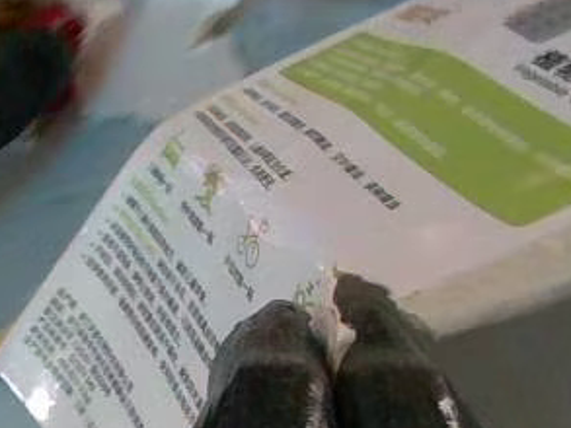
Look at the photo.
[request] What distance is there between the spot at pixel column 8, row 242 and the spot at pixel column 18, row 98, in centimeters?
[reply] 4.4
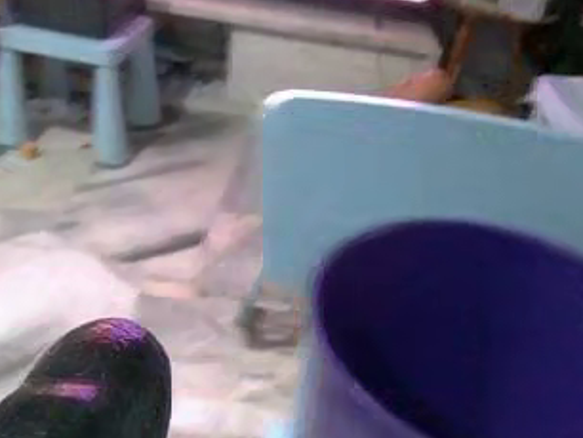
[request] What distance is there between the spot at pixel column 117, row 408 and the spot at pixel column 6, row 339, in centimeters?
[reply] 130.2
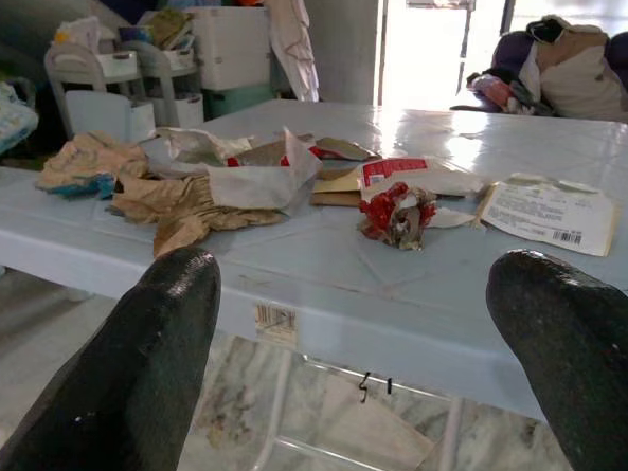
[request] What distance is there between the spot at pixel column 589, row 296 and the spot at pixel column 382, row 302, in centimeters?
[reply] 23.4
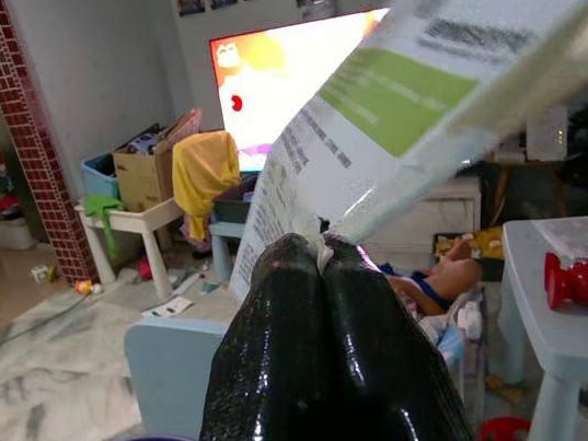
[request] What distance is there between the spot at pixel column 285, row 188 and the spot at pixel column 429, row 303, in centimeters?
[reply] 104.0
